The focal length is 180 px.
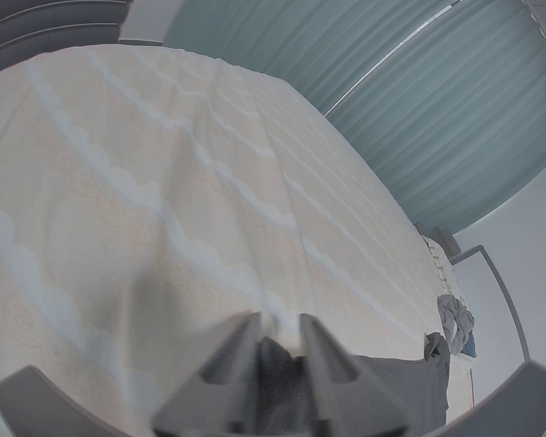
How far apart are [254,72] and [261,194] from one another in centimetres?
61.0

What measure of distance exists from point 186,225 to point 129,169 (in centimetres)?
5.8

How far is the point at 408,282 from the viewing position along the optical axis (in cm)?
34.4

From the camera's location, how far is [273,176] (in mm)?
196

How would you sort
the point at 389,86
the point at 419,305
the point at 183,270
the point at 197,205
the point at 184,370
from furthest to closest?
the point at 389,86 > the point at 419,305 > the point at 197,205 > the point at 183,270 > the point at 184,370

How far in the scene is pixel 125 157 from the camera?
0.339 feet

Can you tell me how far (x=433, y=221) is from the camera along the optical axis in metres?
1.457

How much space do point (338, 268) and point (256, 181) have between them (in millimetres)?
125

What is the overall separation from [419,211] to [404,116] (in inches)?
36.37

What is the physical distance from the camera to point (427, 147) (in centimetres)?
110.6

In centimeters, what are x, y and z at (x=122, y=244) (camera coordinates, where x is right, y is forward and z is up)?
(-7.9, 7.8, -1.3)

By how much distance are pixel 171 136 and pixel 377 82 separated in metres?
1.469

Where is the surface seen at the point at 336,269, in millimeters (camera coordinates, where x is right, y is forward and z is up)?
(68, 181, -55)

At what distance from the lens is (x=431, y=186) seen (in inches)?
50.04

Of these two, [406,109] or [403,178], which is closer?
[406,109]

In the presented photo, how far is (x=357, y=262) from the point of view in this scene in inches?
8.72

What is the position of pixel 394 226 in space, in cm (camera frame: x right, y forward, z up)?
(40.5, 52.8, -2.5)

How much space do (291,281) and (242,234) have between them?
0.170 feet

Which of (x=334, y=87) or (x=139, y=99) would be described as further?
(x=334, y=87)

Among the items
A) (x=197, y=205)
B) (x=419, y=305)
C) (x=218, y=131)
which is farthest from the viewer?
(x=419, y=305)

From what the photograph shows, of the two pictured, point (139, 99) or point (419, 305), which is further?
point (419, 305)

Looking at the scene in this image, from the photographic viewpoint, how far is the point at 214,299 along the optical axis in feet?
0.305

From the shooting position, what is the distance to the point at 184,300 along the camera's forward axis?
0.083 metres
